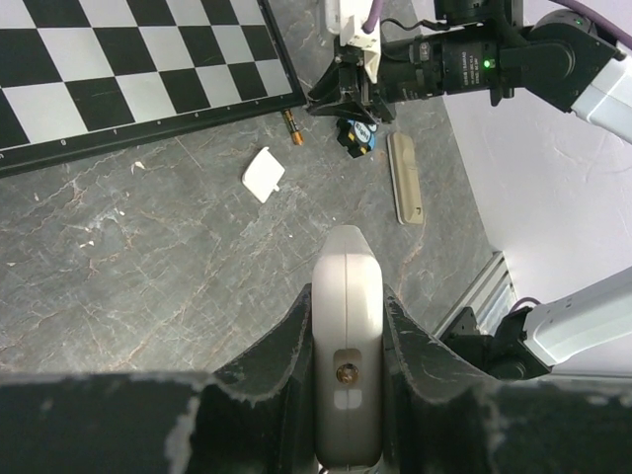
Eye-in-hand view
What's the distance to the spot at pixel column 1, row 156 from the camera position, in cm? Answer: 27.1
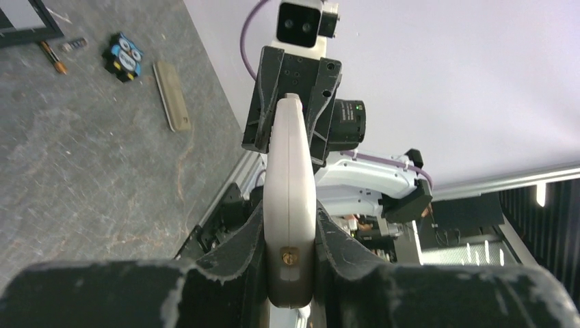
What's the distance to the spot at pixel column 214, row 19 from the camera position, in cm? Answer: 72.7
